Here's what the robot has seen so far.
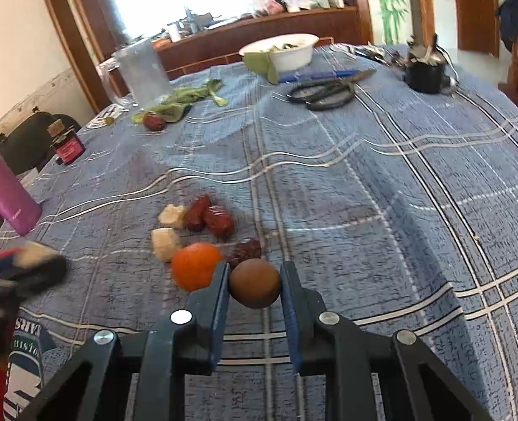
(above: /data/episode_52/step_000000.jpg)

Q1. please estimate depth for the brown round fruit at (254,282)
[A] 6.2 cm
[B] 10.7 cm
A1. B

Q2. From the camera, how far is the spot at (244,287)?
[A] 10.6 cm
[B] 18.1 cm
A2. A

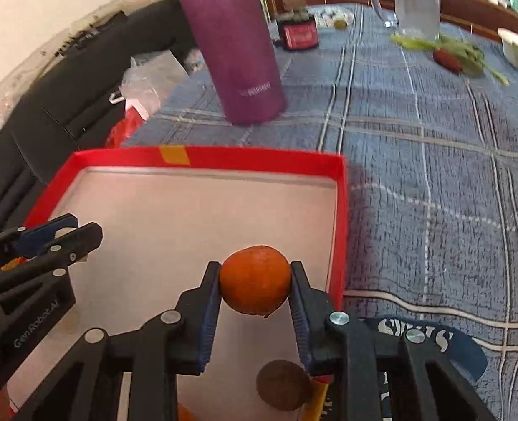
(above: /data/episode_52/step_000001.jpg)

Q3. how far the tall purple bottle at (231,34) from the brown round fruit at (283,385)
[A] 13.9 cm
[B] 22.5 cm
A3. B

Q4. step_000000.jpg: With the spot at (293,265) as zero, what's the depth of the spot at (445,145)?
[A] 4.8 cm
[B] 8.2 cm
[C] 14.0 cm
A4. B

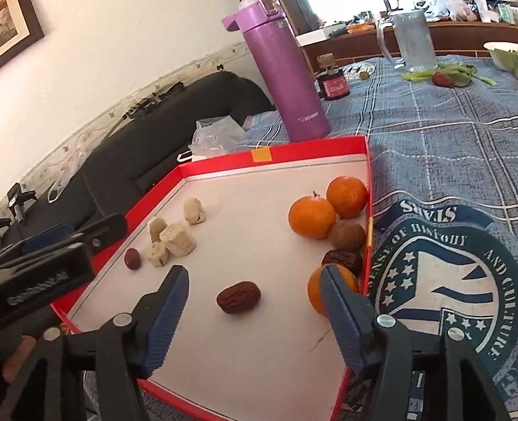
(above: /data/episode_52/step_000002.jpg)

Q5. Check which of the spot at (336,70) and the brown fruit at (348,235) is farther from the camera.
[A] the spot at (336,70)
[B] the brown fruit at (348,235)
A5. A

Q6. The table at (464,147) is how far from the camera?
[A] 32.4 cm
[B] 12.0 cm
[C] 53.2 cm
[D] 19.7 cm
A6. D

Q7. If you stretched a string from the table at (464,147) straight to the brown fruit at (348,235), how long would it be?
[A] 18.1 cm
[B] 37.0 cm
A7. A

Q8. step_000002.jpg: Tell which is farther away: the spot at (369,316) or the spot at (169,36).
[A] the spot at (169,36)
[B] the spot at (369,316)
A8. A

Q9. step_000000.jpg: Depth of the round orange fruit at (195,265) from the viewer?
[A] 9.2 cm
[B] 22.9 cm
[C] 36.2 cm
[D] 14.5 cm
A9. D

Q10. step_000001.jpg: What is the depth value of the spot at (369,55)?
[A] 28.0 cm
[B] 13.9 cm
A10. A

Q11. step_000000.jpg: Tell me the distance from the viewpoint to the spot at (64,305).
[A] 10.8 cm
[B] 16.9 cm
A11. B

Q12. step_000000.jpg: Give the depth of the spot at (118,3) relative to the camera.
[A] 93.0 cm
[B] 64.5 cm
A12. A

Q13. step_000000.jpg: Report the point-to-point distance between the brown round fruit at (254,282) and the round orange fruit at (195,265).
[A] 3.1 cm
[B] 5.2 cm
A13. B

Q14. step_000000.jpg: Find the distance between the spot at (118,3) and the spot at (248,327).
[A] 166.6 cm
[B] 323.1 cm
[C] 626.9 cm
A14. A

